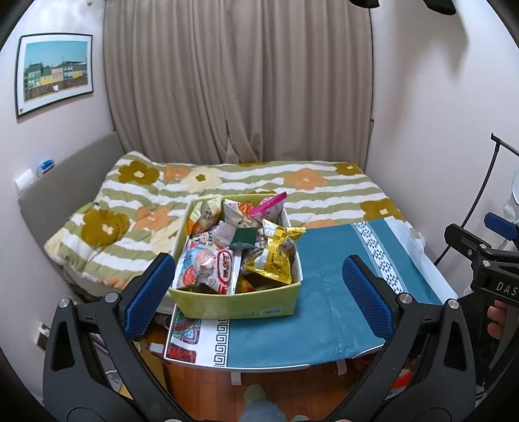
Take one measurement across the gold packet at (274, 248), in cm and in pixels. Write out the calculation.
Actual size ≈ 10.4 cm
Edge pixels: (267, 277), (281, 226)
Apparent size = √((281 - 267)² + (277 - 226)²) = 53 px
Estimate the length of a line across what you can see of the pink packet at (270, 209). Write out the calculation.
Actual size ≈ 9.0 cm
Edge pixels: (251, 216), (283, 205)
Apparent size = √((283 - 251)² + (216 - 205)²) = 34 px
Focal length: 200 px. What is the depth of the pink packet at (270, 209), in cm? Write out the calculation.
Distance from the camera = focal length × actual size / apparent size = 200 × 9.0 / 34 = 52.9 cm
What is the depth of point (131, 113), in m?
1.23
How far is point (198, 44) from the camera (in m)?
0.96
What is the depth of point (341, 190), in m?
1.14
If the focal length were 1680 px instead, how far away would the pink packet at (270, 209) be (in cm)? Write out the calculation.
Distance from the camera = focal length × actual size / apparent size = 1680 × 9.0 / 34 = 444.7 cm
